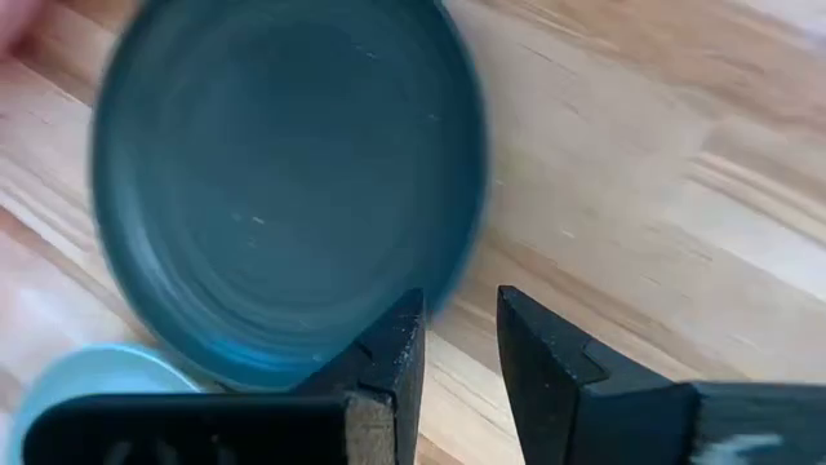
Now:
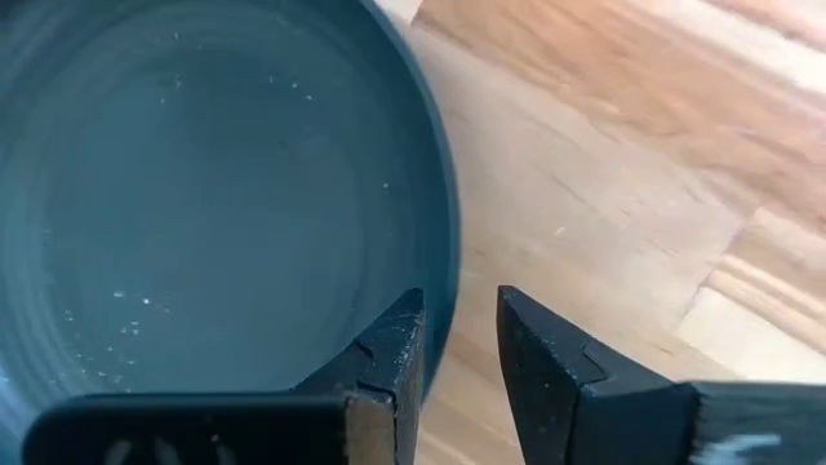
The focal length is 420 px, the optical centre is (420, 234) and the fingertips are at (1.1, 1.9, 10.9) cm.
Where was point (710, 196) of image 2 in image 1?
[686, 107]
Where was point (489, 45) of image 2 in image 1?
[510, 4]
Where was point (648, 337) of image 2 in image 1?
[639, 222]
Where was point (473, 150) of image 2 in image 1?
[500, 87]
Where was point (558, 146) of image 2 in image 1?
[566, 78]
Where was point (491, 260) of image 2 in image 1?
[514, 170]
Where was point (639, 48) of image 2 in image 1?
out of view
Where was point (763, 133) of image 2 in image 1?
[726, 53]
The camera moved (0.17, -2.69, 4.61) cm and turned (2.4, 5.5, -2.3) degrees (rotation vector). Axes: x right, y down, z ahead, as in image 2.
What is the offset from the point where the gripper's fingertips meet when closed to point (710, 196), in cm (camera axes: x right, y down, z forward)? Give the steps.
In image 1: (686, 107)
Lens distortion: small
With the camera's turn undone = (686, 107) rotated by (-2.4, -5.5, 2.3) degrees = (634, 141)
Disparity in x = 634 - 710 = -76 px
Pixels from centre = 634 - 420 = 214 px
Depth = (focal length × move right - pixels from centre × move ahead) / disparity = (420 × 0.17 - 214 × 4.61) / (-76) = (71.4 - 986.54) / (-76) = -915.14 / (-76) = 12.0 cm
Right of the camera = (x - centre x) × depth / focal length = (710 - 420) × 12.0 / 420 = 8.3 cm
Down from the camera = (y - centre y) × depth / focal length = (196 - 234) × 12.0 / 420 = -1.1 cm
Offset = (right, down, depth) - fingertips = (8.3, -1.1, 12.0) - (1.1, 1.9, 10.9) = (7.2, -3.0, 1.1) cm
Is that point where the fingertips would close? no
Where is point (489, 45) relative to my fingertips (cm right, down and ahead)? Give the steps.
In image 1: (510, 4)
Lens distortion: small
With the camera's turn undone = (510, 4) rotated by (-2.4, -5.5, 2.3) degrees = (476, 33)
Disparity in x = 476 - 489 = -13 px
Pixels from centre = 476 - 420 = 56 px
Depth = (focal length × move right - pixels from centre × move ahead) / disparity = (420 × 0.17 - 56 × 4.61) / (-13) = (71.4 - 258.16) / (-13) = -186.76 / (-13) = 14.4 cm
Right of the camera = (x - centre x) × depth / focal length = (489 - 420) × 14.4 / 420 = 2.4 cm
Down from the camera = (y - centre y) × depth / focal length = (45 - 234) × 14.4 / 420 = -6.5 cm
Offset = (right, down, depth) - fingertips = (2.4, -6.5, 14.4) - (1.1, 1.9, 10.9) = (1.3, -8.4, 3.5) cm
Is that point where the fingertips would close? no
